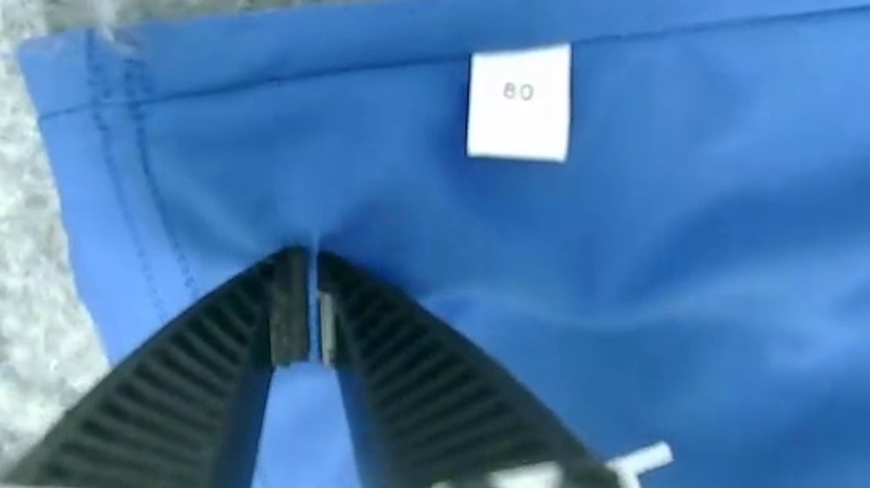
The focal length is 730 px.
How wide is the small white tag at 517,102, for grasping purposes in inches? 0.6 inches
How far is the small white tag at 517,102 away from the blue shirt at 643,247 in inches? 1.3 inches
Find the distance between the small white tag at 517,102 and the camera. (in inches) 4.3 inches
